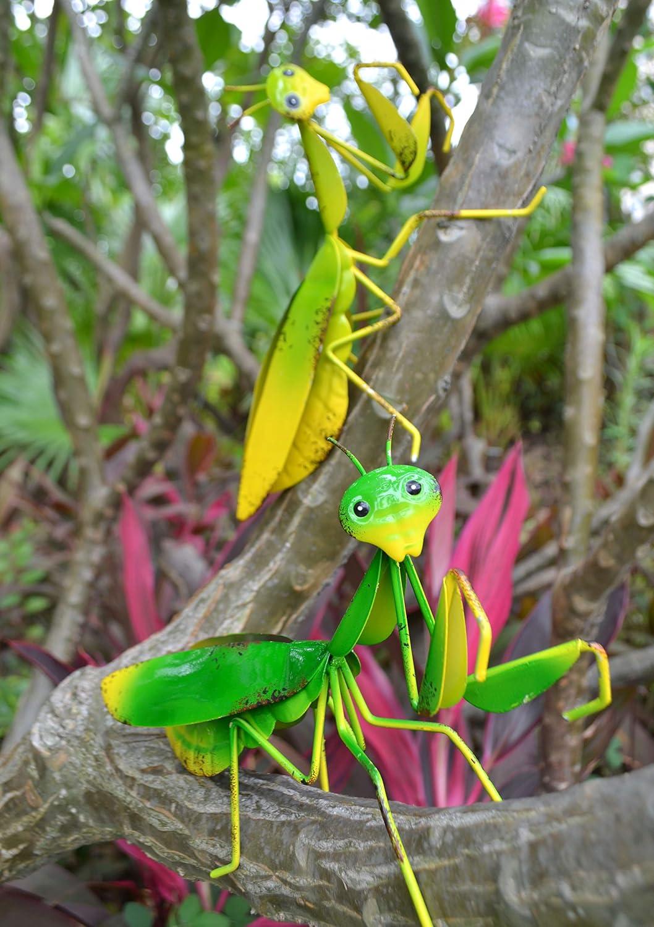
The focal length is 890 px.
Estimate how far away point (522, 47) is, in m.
0.545
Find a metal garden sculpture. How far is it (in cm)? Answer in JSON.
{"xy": [329, 287], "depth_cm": 56.8}
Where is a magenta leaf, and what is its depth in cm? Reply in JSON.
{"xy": [137, 573], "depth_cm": 93.3}
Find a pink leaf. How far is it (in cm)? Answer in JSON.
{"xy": [494, 544], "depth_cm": 83.8}
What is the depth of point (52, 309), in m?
0.983
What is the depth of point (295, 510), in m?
0.582
